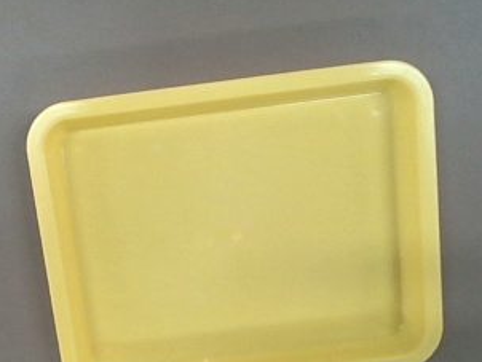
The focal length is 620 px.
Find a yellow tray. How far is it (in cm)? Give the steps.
Pixel: (238, 227)
Endpoints: (45, 258), (437, 210)
Size in pixels = sqrt((437 - 45)^2 + (258 - 210)^2) = 395 px
True size: about 32.7 cm
Depth = focal length * true size / size in pixels = 620 * 32.7 / 395 = 51.3 cm
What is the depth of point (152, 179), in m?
0.538
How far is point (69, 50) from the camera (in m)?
0.520
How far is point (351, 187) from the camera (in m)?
0.536
